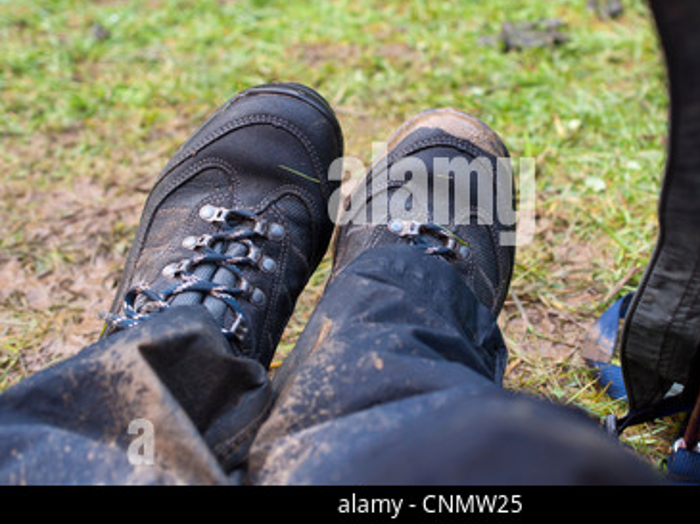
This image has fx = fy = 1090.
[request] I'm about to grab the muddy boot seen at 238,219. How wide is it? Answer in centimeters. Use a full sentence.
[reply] A gripper closing on the muddy boot seen at 238,219 needs an opening of about 10.7 cm.
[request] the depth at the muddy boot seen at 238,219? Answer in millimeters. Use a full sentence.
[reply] Along the camera's viewing axis, the muddy boot seen at 238,219 is 645 mm out.
